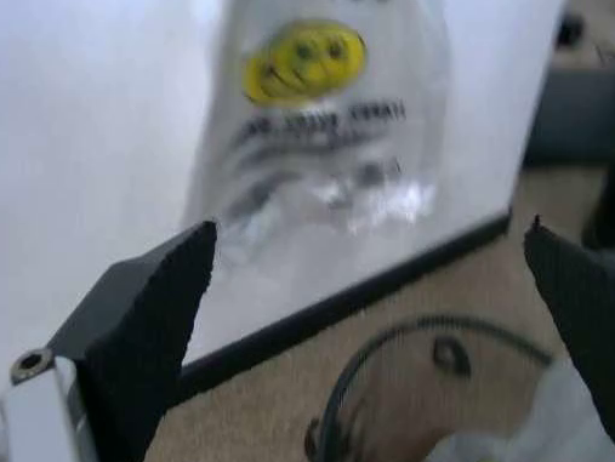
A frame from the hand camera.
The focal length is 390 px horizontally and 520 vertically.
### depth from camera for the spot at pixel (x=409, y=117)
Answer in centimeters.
48.4cm

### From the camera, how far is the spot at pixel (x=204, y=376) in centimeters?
58.6cm

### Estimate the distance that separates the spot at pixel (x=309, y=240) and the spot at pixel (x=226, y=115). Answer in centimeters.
20.4cm

